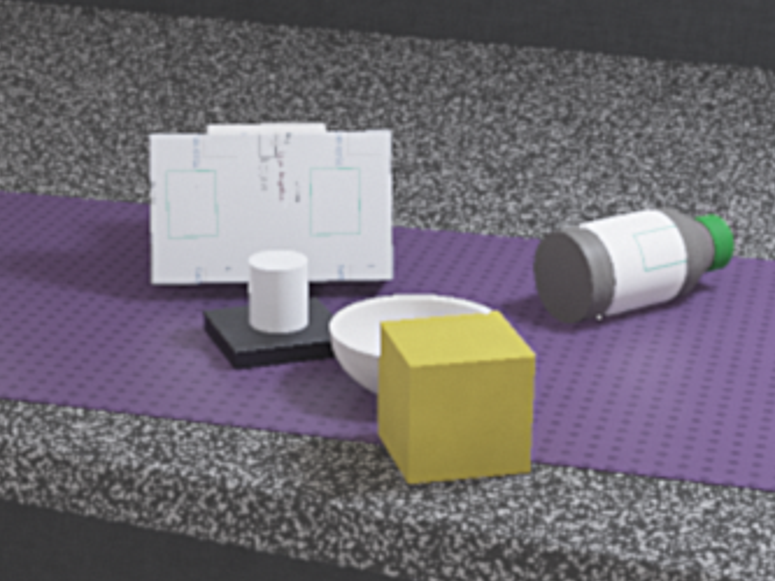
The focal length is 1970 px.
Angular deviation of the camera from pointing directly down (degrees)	70
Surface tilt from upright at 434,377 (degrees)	1
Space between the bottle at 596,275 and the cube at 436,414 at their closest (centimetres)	12
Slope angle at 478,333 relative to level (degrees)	0
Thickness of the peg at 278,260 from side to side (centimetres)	3
